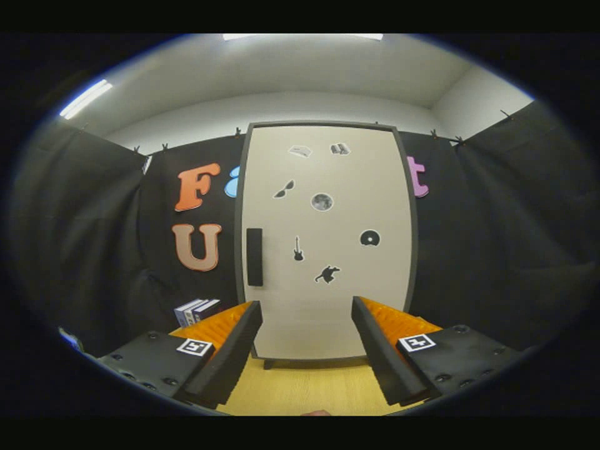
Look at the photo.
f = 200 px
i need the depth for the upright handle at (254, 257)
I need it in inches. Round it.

Approximately 16in.

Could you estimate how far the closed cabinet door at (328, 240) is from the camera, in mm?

It's roughly 423mm from the lens.

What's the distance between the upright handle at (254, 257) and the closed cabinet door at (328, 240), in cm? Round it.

Around 16cm, point to point.

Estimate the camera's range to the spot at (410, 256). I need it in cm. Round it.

Close to 41cm.

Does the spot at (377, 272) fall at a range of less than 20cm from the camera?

No.

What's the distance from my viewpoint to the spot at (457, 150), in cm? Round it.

Estimated at 95cm.

